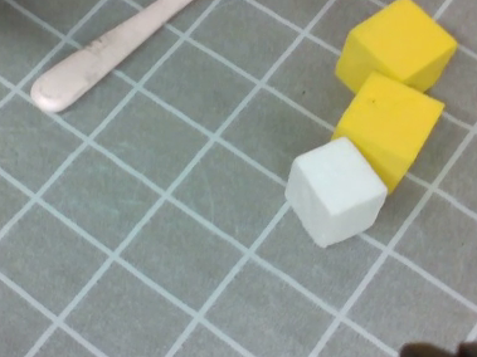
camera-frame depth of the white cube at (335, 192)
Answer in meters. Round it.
The camera is 0.33 meters from the white cube at (335, 192).

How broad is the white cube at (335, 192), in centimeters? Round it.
Around 4 centimeters, I'd say.

